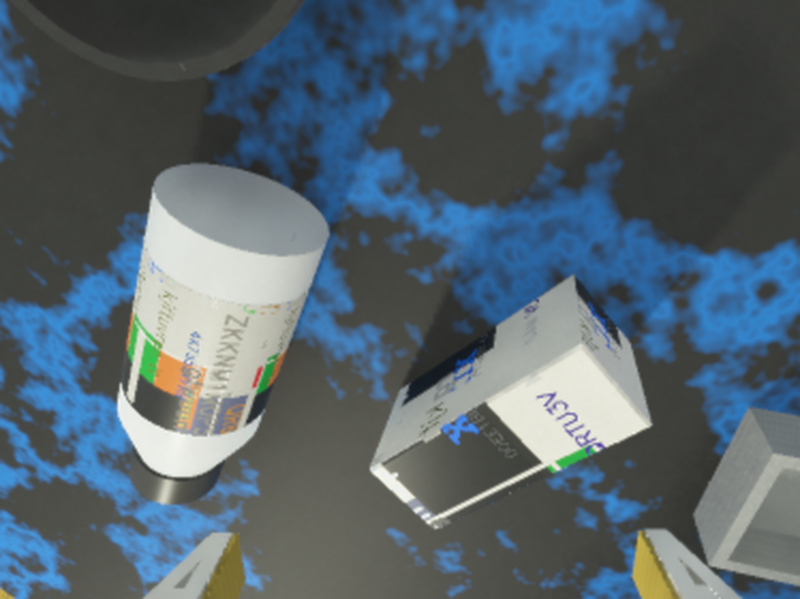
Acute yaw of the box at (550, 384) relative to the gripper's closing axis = 41°
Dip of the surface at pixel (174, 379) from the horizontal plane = 4°
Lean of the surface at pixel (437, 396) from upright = 0°
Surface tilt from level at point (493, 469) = 0°
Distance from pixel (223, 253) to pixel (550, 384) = 8.1 cm
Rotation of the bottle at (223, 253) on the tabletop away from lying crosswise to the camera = 67°
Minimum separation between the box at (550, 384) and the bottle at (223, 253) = 3.7 cm
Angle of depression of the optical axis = 60°
